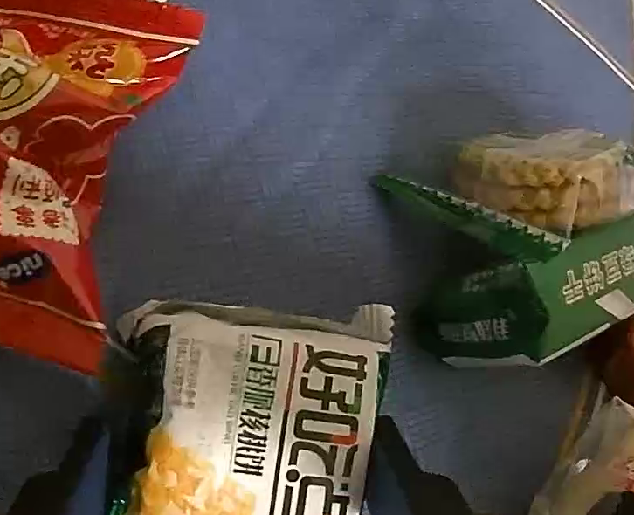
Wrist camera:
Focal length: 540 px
1. Ranking the spot at pixel (376, 370) and the spot at pixel (284, 246) by distance from the camera, which comes out farther?
the spot at pixel (284, 246)
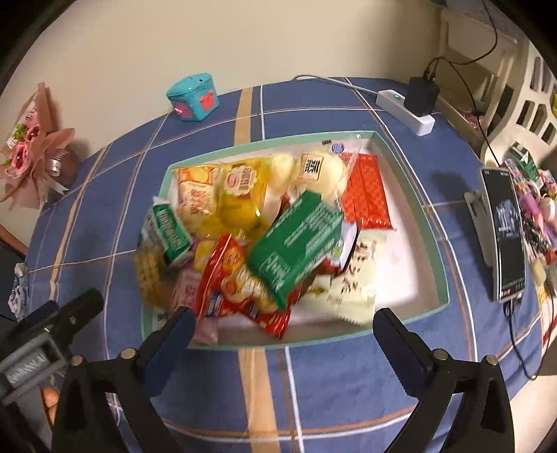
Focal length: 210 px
2. Ranking the spot at pixel (400, 359) and the spot at pixel (287, 192) by distance from the camera, which comes out farther?
the spot at pixel (287, 192)
